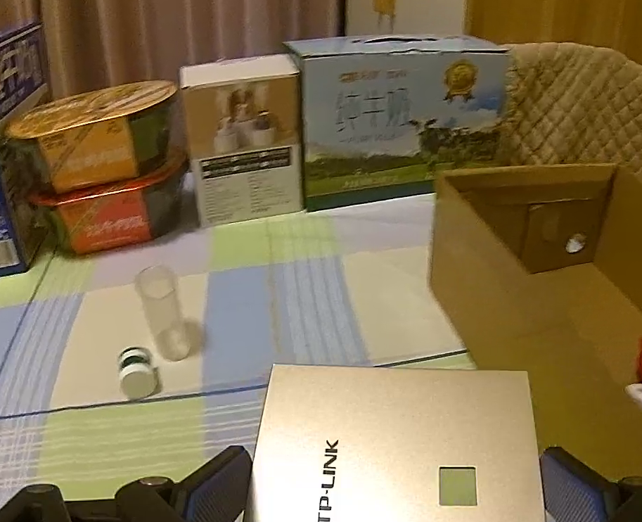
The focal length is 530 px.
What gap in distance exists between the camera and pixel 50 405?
0.415 metres

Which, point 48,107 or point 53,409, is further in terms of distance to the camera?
point 48,107

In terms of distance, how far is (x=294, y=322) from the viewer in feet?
1.629

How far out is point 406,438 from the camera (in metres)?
0.145

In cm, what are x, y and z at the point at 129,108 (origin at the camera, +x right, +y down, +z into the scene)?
(-21.1, -16.8, 52.9)

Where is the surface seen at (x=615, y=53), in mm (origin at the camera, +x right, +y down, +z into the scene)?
(491, -379, 757)

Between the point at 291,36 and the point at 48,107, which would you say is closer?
the point at 48,107

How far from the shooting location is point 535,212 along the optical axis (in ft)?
1.627

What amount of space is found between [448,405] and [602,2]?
0.889m

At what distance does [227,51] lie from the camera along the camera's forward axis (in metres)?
1.456

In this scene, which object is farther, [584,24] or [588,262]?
[584,24]

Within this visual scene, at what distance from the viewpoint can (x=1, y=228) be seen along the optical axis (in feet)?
1.823

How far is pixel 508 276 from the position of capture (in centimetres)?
34.5

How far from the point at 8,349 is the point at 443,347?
1.454 feet

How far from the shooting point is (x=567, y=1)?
0.732 m

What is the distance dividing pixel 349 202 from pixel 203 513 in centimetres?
59.1

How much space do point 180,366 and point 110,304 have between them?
0.137 metres

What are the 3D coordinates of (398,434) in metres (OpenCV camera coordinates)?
(0.022, 0.051, 0.147)

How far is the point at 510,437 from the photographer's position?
14.1 centimetres

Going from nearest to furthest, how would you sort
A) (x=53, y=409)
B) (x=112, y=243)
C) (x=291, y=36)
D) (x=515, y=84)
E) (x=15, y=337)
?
(x=53, y=409) < (x=15, y=337) < (x=112, y=243) < (x=515, y=84) < (x=291, y=36)

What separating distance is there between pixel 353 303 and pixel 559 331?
0.255 m

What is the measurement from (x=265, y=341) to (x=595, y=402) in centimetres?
29.9

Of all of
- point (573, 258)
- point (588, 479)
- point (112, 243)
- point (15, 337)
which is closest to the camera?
point (588, 479)
